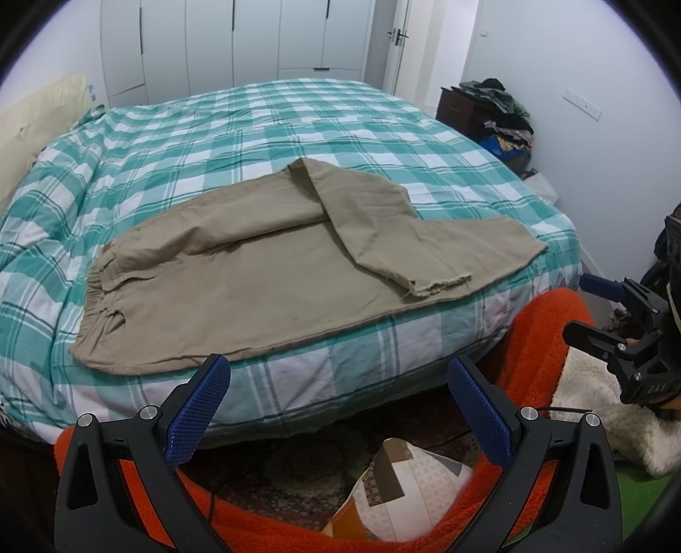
Operator: Could you estimate how much farther pixel <365, 215> is from the camera than pixel <182, 346> (centimeters)? Number only.
Robot: 17.1
Operator: please estimate depth for pixel <307, 152>
Give it in centimeters. Number only.
Robot: 64.6
Operator: How much distance lies between pixel <182, 346> and pixel <307, 152>, point to point (centimeters)? Number only.
Robot: 57.5
Operator: Guess how far pixel <143, 303> is from the lens. Give it in centimeters. Number only.
Robot: 32.3
Operator: Is pixel <150, 249> further back in the scene than pixel <304, 438>? Answer yes or no.
Robot: No.
Operator: i need the depth for pixel <184, 180>
Give it in centimeters. Number only.
Robot: 54.9
